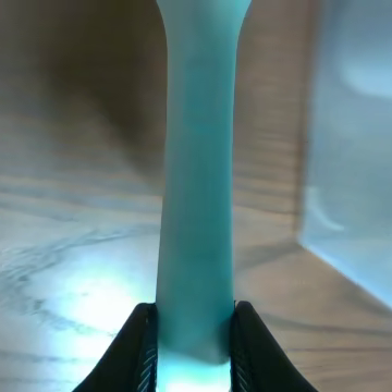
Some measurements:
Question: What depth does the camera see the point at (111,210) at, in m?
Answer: Approximately 0.183 m.

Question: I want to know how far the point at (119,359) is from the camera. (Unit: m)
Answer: Approximately 0.064 m.

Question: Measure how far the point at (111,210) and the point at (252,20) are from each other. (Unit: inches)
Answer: Approximately 4.9 in.

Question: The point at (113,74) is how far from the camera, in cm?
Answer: Approximately 17.1 cm.

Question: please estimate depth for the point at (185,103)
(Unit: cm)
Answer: Approximately 9.1 cm.

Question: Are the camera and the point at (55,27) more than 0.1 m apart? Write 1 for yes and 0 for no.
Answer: 1

